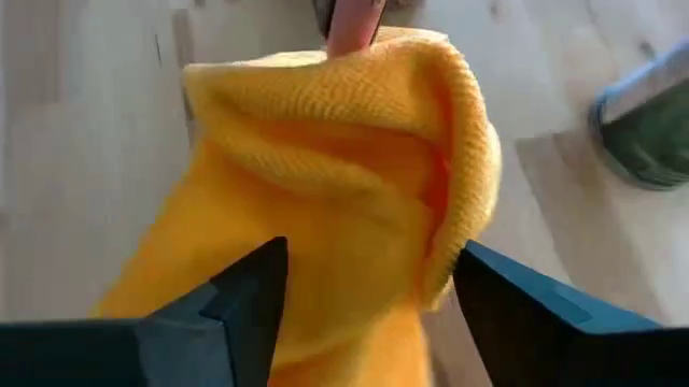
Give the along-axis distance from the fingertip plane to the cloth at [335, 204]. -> Roughly 0.5 centimetres
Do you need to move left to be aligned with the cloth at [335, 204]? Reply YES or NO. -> YES
